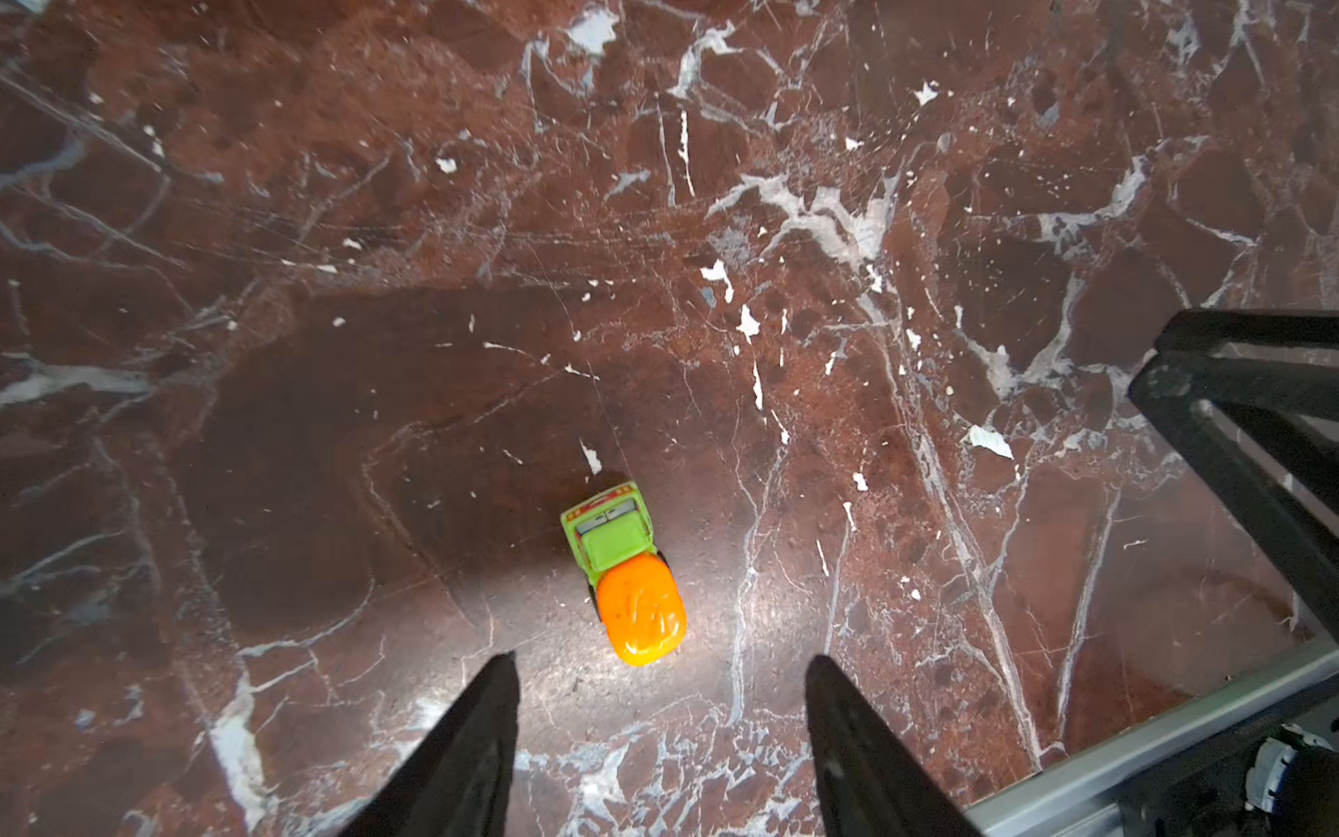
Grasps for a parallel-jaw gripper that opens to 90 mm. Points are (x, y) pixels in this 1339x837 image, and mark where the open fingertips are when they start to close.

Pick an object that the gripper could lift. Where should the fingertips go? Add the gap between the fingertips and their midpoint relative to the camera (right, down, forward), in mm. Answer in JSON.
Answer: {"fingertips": [[554, 594], [683, 530]], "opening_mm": 51, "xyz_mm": [-17, 50, 172]}

